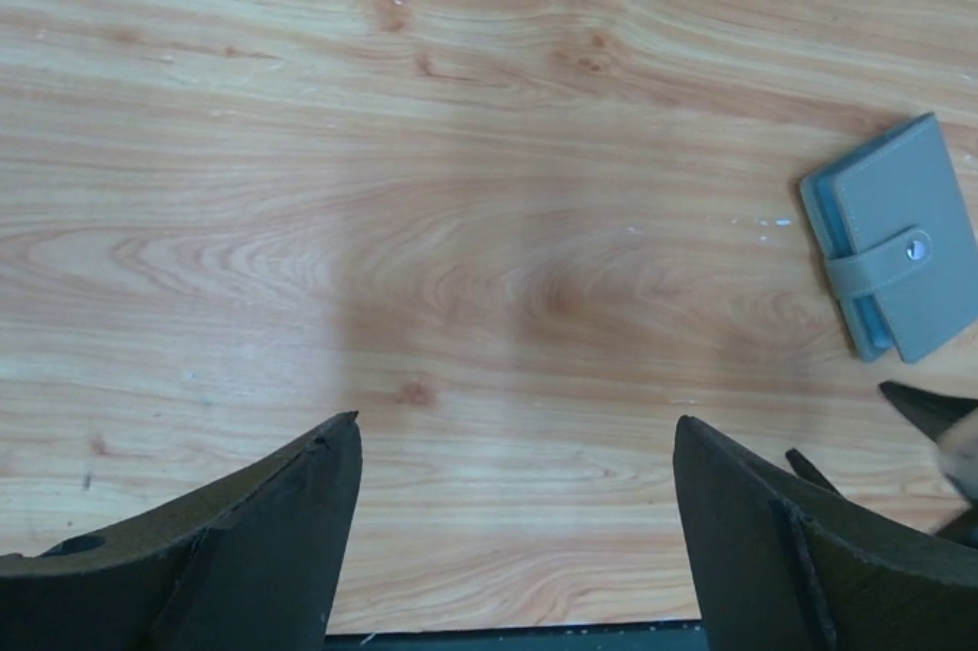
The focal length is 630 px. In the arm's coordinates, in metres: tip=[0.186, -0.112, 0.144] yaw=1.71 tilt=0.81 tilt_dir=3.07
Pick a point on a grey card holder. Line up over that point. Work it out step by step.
Grey card holder: at (884, 199)
Where the gripper would land: (450, 360)
Offset right in the image ≈ 0.204 m
Offset up in the image ≈ 0.079 m
Image right, in the arm's axes = (cos(yaw), sin(yaw)) = (cos(1.71), sin(1.71)) = (-0.139, 0.990)
Image up, in the arm's axes = (-sin(yaw), cos(yaw)) = (-0.990, -0.139)
Move = offset right × image right + offset up × image up = 0.204 × (-0.139, 0.990) + 0.079 × (-0.990, -0.139) = (-0.107, 0.191) m
Target = tip + move = (0.186, -0.112) + (-0.107, 0.191) = (0.079, 0.079) m
Distance to move = √((-0.107)² + 0.191²) = 0.219 m
Lined up to begin with (within 0.02 m)? 0.219 ≥ 0.02, so no
